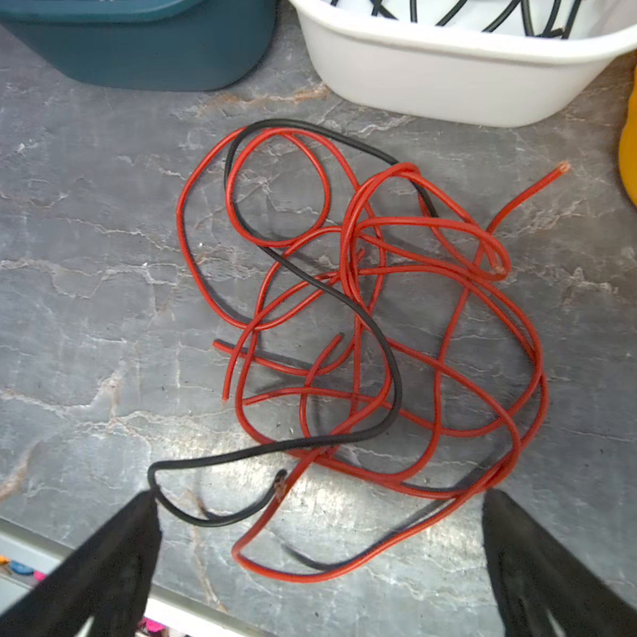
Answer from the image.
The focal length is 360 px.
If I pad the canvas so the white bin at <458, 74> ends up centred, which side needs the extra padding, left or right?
Right.
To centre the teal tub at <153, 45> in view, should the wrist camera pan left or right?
Left.
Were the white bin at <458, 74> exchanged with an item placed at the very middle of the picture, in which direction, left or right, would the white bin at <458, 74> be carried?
Left.
